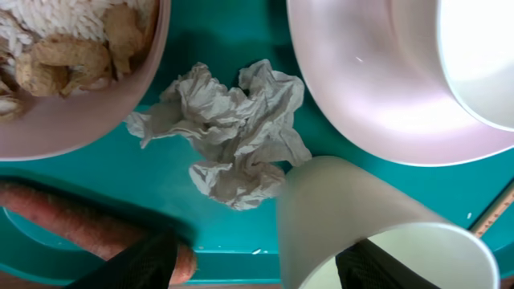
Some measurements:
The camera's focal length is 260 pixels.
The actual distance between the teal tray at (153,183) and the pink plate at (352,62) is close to 13.2 centimeters.
